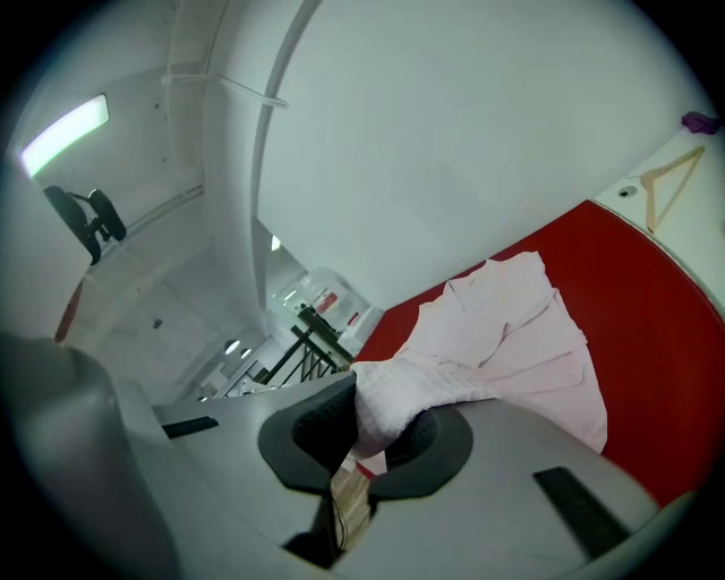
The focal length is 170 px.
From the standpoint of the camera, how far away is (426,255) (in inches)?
30.43

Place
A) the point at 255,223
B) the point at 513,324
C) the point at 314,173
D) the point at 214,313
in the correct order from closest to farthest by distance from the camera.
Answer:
the point at 513,324 < the point at 314,173 < the point at 255,223 < the point at 214,313

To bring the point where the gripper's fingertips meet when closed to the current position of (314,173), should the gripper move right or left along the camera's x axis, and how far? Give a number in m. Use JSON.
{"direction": "left", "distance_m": 0.290}

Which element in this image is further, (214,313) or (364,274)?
(214,313)

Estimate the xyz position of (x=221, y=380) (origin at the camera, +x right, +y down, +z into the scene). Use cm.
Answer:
(-461.6, 288.6, 392.1)

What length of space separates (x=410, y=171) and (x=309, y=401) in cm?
73.6

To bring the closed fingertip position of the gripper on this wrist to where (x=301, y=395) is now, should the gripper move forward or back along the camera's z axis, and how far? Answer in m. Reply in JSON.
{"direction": "back", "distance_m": 0.035}

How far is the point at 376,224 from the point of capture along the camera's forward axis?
2.658ft

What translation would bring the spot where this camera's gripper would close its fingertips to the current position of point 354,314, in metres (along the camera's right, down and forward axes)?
(-0.100, 0.128, 1.023)

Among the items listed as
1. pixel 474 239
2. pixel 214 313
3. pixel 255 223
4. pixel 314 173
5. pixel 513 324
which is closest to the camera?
pixel 513 324

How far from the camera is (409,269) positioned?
87.2cm

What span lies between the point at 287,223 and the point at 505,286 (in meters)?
1.351

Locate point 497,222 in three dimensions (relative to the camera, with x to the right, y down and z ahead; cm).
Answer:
(47.0, -23.9, 52.2)

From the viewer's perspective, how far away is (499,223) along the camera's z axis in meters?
0.522

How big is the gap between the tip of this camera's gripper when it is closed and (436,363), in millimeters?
408

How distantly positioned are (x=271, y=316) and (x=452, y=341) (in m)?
4.980

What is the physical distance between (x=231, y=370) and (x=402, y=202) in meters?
6.490

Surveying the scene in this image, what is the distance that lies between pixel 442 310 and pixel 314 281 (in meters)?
0.797

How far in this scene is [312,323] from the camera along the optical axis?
7.720ft

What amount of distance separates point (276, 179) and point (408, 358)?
1276 mm

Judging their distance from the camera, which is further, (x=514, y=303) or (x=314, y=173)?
(x=314, y=173)

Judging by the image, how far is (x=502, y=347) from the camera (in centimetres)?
30.2

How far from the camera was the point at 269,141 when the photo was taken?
766mm

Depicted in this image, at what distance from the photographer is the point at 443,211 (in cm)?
61.1

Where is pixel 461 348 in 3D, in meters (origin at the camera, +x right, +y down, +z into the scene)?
(0.229, 0.153, 0.385)

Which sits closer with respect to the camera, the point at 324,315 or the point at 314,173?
the point at 314,173

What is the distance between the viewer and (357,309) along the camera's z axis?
115.2 cm
